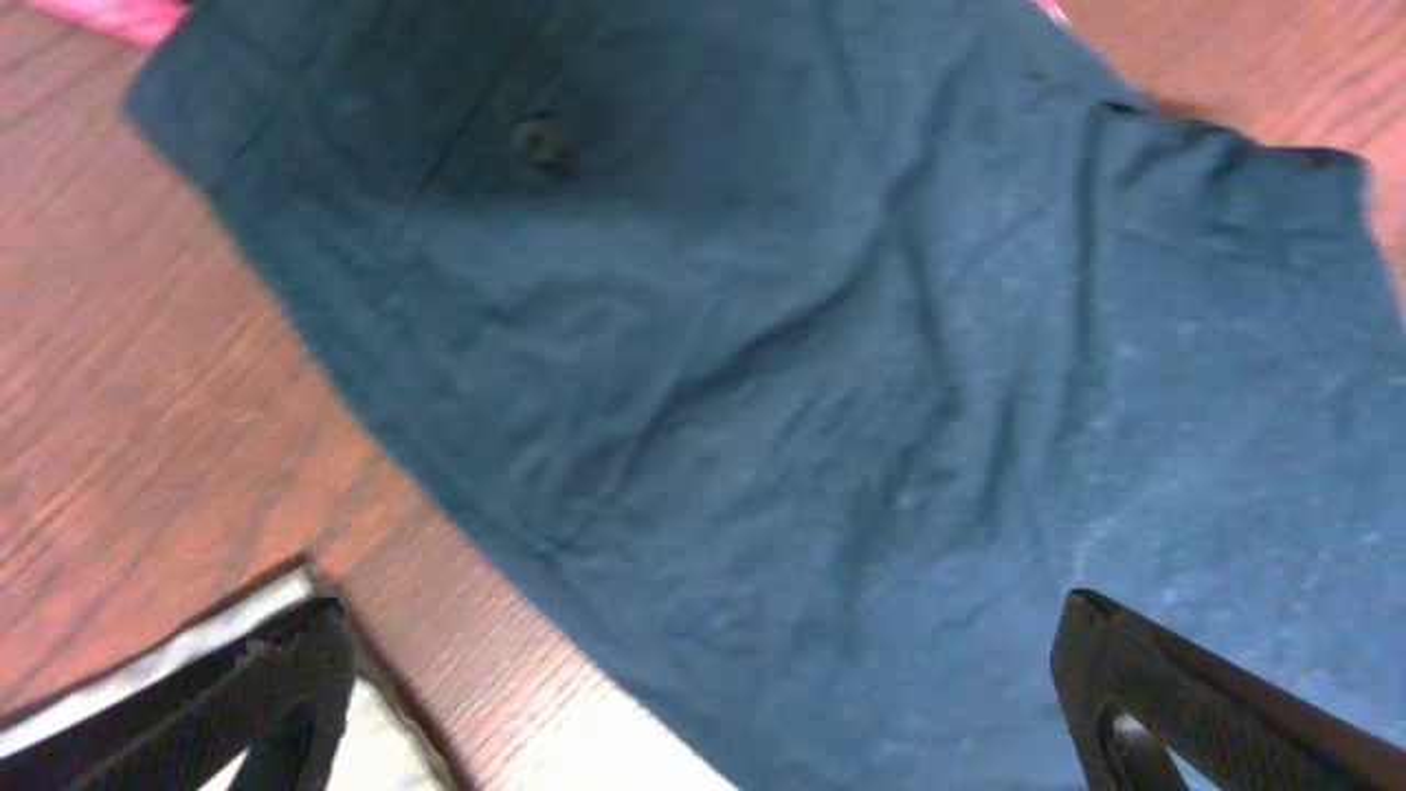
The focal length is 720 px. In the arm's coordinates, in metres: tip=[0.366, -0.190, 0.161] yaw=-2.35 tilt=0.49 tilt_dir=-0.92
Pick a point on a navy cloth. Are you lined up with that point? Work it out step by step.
Navy cloth: at (910, 348)
Going straight down, the gripper lands at: (664, 516)
Offset right in the image ~ 0.085 m
Offset up in the image ~ 0.059 m
Image right, in the arm's axes = (cos(yaw), sin(yaw)) = (cos(-2.35), sin(-2.35)) = (-0.703, -0.711)
Image up, in the arm's axes = (-sin(yaw), cos(yaw)) = (0.711, -0.703)
Move = offset right * image right + offset up * image up = 0.085 * (-0.703, -0.711) + 0.059 * (0.711, -0.703) = (-0.018, -0.102) m
Goal = tip + move = (0.366, -0.190) + (-0.018, -0.102) = (0.348, -0.292) m
Length of the move = sqrt((-0.018)**2 + (-0.102)**2) = 0.104 m
Lined up (within 0.02 m)? 0.104 >= 0.02, so no
